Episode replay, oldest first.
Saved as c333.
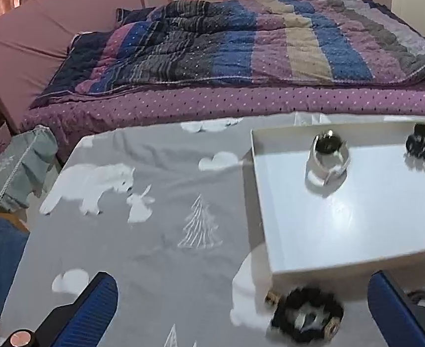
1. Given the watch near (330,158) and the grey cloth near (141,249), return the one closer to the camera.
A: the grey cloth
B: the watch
A
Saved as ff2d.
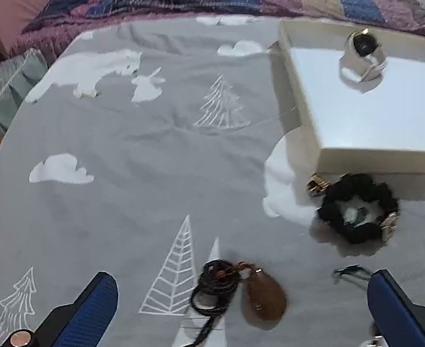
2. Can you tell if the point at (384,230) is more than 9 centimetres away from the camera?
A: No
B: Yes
B
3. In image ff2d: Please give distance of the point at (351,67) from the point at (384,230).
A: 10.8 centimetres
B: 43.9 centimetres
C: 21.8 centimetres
C
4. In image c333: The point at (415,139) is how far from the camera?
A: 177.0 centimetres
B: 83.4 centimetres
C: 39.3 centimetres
C
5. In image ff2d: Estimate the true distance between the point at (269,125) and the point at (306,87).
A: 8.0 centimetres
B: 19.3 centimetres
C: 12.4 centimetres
A
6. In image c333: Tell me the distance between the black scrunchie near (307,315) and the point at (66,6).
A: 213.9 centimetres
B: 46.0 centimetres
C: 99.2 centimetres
A
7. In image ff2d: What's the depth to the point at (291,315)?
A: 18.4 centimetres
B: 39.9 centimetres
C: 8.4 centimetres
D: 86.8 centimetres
A
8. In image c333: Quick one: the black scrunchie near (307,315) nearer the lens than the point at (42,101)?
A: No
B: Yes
B
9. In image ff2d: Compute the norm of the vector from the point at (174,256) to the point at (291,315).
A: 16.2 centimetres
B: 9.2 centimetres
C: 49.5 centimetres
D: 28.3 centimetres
B
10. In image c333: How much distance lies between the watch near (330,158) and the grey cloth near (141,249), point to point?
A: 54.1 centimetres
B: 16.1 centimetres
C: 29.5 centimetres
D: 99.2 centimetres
C
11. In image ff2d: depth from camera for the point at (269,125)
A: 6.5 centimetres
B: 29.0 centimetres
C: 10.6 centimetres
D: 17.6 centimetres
B
